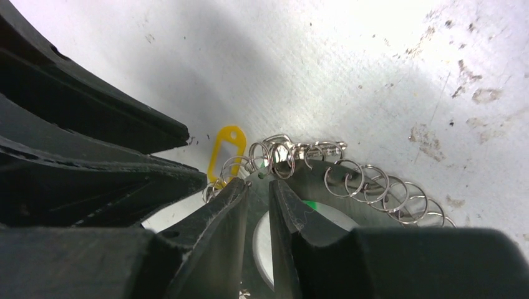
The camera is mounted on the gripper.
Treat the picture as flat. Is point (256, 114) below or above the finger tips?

Above.

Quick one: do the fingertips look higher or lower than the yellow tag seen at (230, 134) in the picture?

Lower.

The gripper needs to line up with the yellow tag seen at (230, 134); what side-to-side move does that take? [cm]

1.9 cm left.

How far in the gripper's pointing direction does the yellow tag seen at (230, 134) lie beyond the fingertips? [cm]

4.8 cm.

